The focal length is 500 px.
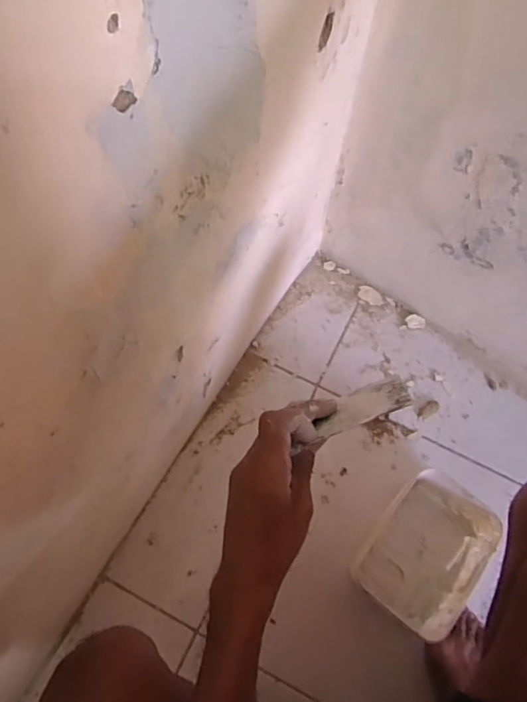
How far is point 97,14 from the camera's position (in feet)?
0.682

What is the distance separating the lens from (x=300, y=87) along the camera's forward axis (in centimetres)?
45.5

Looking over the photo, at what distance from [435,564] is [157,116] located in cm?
71.1

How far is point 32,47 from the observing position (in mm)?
187

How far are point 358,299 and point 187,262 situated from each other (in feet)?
1.757

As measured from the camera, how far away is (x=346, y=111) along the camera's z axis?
24.59 inches

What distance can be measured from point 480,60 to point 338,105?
15.6 cm

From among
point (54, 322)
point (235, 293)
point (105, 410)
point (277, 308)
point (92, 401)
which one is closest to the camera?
point (54, 322)

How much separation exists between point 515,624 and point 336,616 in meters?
0.319

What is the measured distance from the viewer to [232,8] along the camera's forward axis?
11.65 inches

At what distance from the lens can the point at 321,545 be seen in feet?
2.473

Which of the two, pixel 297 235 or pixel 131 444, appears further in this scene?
pixel 297 235

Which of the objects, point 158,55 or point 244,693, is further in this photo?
point 244,693

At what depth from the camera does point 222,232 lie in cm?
45.7

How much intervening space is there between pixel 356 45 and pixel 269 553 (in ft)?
1.702

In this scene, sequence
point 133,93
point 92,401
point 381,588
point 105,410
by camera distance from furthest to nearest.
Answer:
point 381,588 → point 105,410 → point 92,401 → point 133,93

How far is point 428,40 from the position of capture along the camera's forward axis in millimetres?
522

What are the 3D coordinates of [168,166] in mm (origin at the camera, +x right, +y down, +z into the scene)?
(-61, -119, 321)

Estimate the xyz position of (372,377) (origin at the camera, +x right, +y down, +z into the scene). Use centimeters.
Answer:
(18.4, 4.6, 84.4)

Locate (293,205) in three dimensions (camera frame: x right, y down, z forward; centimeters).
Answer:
(3.8, -18.8, 64.2)

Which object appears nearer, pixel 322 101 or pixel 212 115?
pixel 212 115

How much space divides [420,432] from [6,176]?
2.415 ft

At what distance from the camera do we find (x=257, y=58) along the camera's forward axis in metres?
0.349
